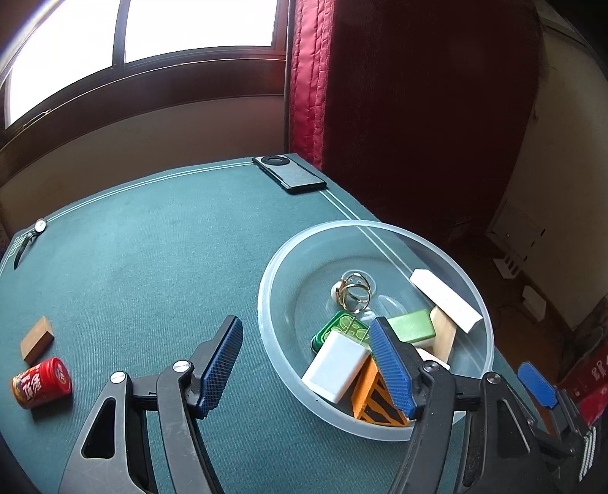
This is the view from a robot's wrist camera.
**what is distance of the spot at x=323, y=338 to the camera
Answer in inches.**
6.5

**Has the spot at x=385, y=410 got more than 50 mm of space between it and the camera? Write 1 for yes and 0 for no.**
1

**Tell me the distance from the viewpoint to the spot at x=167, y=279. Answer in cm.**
20.8

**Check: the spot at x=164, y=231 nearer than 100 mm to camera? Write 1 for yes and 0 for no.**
0

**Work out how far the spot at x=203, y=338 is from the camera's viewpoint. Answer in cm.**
17.2

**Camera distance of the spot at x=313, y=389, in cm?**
13.0

